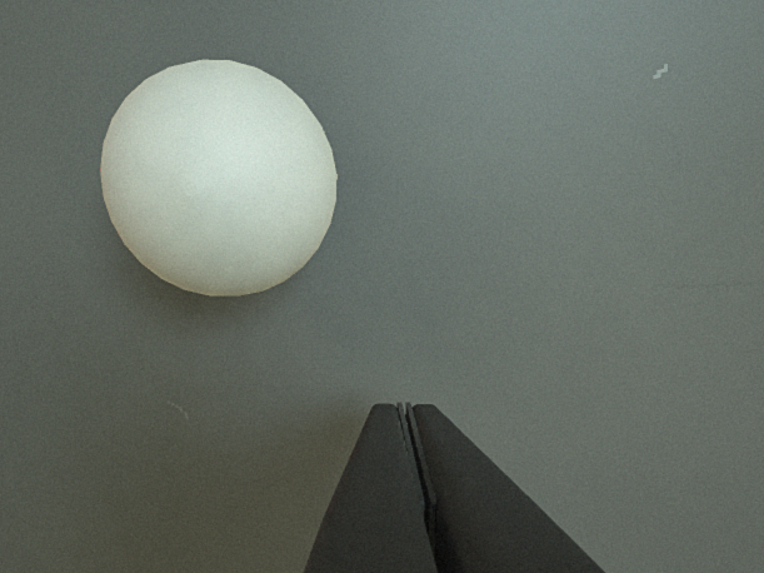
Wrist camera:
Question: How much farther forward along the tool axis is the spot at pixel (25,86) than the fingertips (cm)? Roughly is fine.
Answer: Looks like 2 centimeters.

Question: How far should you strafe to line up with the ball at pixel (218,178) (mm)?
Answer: 29 millimeters left, approximately.

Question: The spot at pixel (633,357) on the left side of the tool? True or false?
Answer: false

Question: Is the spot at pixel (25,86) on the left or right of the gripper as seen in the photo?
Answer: The answer is left.

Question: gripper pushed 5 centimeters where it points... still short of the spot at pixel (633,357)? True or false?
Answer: false

